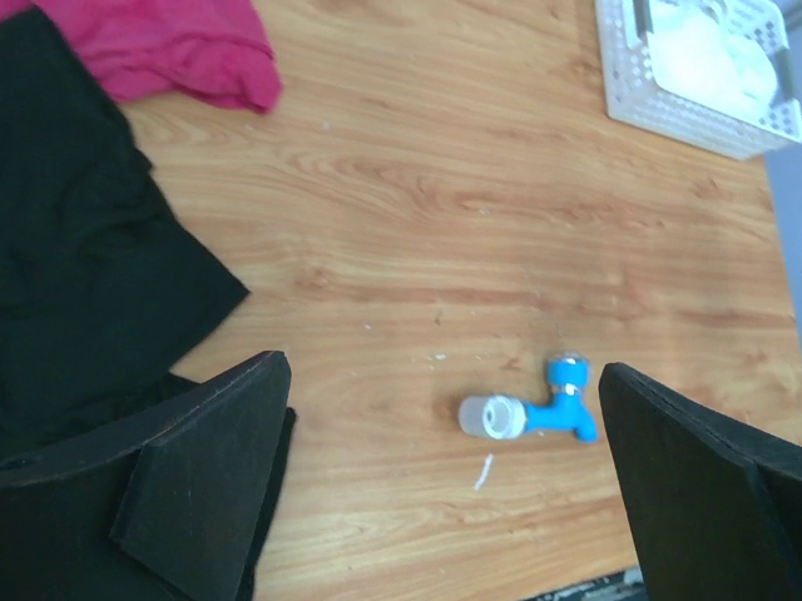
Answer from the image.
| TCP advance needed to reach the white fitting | 129mm |
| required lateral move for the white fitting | right |
